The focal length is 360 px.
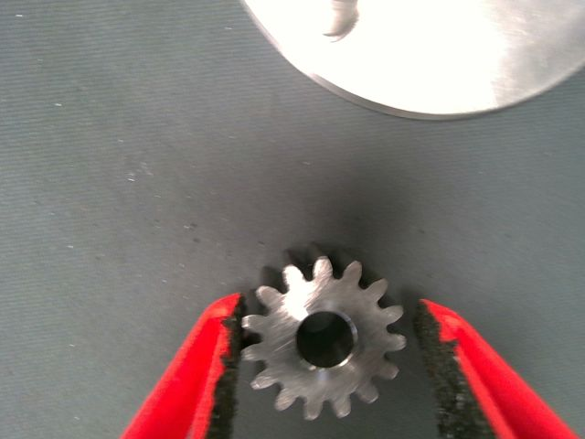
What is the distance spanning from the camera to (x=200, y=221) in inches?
4.21

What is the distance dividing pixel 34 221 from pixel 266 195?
0.226 ft

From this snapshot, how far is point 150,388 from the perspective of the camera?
0.360 ft

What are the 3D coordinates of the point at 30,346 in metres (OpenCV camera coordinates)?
(-0.081, 0.037, 0.107)

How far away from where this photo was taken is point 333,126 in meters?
0.108

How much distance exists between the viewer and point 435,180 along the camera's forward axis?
0.112 metres

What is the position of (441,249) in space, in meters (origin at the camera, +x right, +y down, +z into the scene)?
(0.046, 0.008, 0.114)

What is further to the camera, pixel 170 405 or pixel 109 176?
pixel 109 176

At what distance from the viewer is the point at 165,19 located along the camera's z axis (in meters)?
0.102

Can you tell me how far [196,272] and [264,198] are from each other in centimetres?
3.1

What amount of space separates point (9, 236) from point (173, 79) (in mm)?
67

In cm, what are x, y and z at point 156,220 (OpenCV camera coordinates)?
(-4.3, -0.1, 10.6)

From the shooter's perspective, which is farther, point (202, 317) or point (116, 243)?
point (116, 243)

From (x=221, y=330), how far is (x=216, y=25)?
0.085 m

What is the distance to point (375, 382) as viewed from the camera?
0.113 meters

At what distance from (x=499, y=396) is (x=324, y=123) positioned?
81mm

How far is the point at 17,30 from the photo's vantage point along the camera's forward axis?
0.326 feet

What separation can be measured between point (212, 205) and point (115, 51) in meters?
0.052

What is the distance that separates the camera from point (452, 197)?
11.2 cm

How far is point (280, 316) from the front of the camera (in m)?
0.088

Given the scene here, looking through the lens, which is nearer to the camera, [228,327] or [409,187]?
[228,327]
